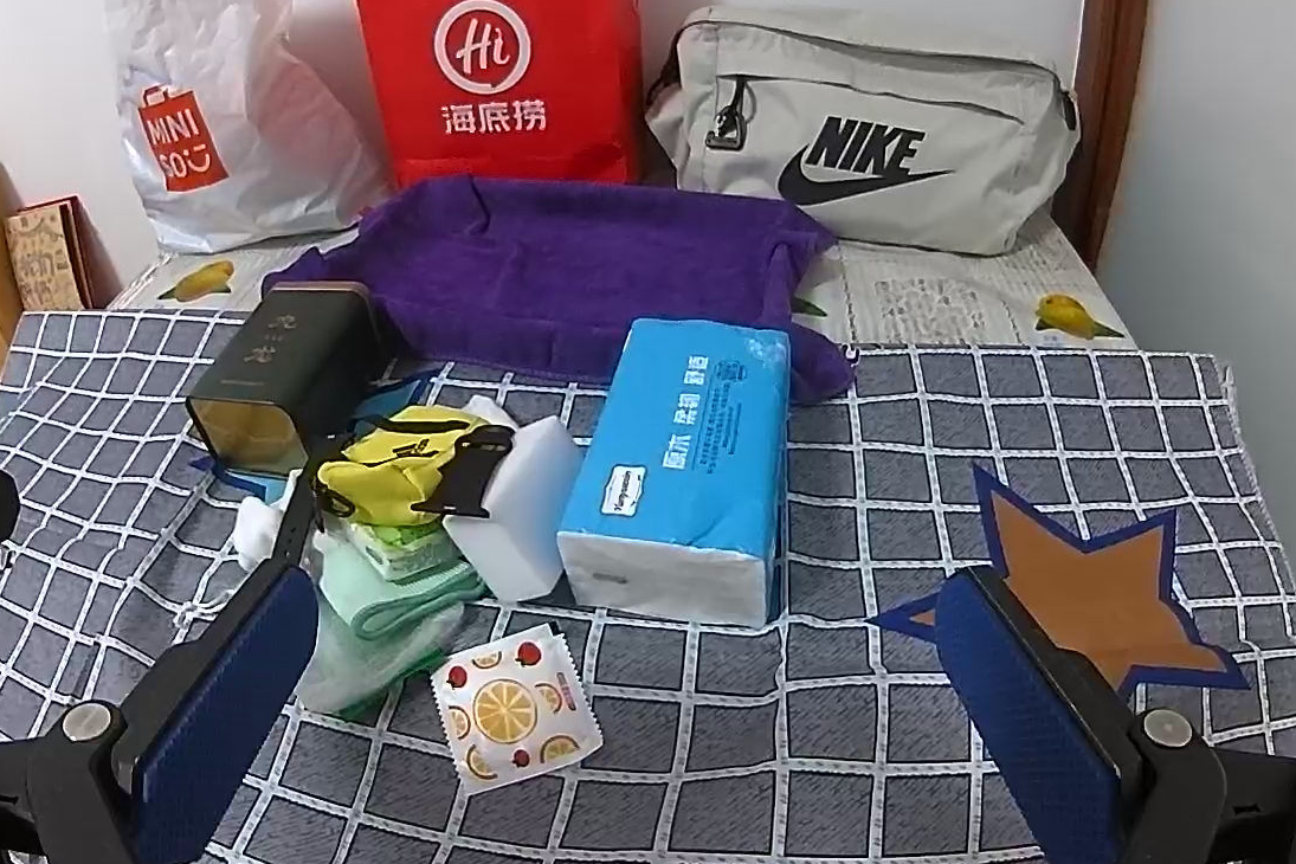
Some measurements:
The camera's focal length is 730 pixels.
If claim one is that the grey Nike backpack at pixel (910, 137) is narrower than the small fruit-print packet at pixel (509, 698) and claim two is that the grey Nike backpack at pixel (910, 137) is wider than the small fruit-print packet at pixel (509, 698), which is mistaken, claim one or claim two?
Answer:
claim one
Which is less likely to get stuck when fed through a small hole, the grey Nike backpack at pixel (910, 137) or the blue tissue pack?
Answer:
the blue tissue pack
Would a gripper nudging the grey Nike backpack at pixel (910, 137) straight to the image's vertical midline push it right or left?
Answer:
left
